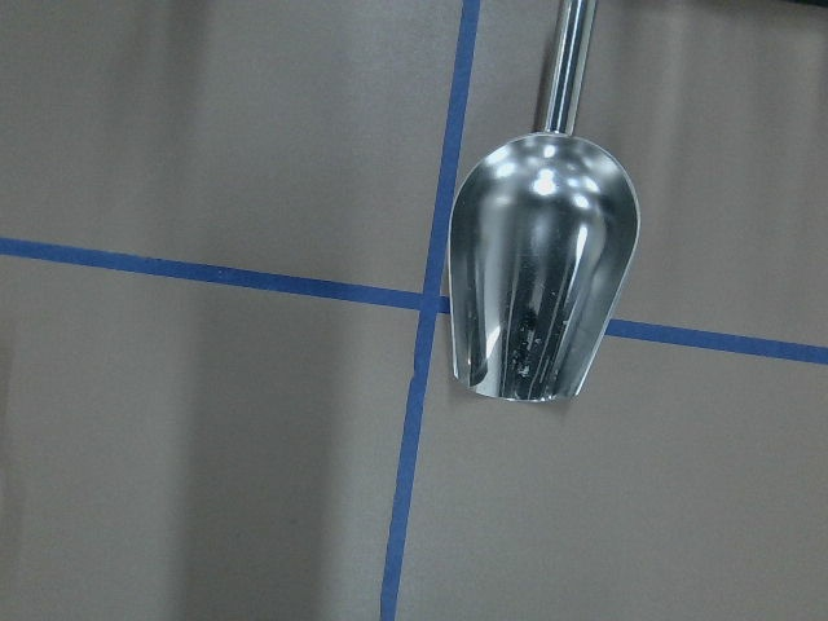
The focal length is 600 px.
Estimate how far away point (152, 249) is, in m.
0.349
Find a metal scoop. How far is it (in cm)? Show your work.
Location: (545, 216)
Edges: (456, 200), (637, 200)
Apparent size = 637 − 456 = 181 px
Real size ≈ 9.1 cm
Depth = focal length × real size / apparent size = 600 × 9.1 / 181 = 30.2 cm
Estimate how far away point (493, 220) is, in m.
0.308
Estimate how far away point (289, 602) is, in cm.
35.3
